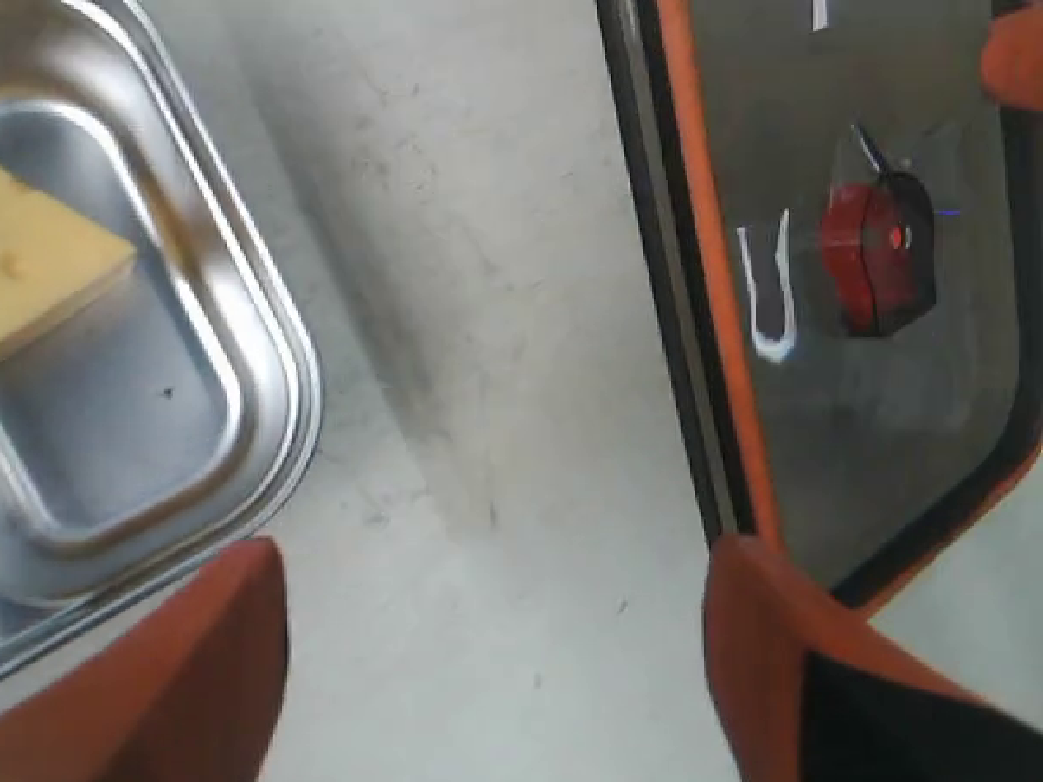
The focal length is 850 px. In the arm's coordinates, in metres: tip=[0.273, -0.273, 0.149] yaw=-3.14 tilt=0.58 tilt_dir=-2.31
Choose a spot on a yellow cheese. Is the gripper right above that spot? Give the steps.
Yellow cheese: at (23, 260)
Where the gripper would land: (287, 504)
Error right in the picture ~ -0.071 m
Error up in the picture ~ 0.064 m
Picture right, in the arm's axes = (cos(yaw), sin(yaw)) = (cos(-3.14), sin(-3.14)) = (-1.000, -0.002)
Picture up, in the arm's axes = (-sin(yaw), cos(yaw)) = (0.002, -1.000)
Move = error right * picture right + error up * picture up = -0.071 * (-1.000, -0.002) + 0.064 * (0.002, -1.000) = (0.071, -0.064) m
New position = tip + move = (0.273, -0.273) + (0.071, -0.064) = (0.344, -0.337) m
Distance to move = sqrt(0.071**2 + (-0.064)**2) = 0.096 m
Lined up (within 0.02 m)? 0.096 >= 0.02, so no
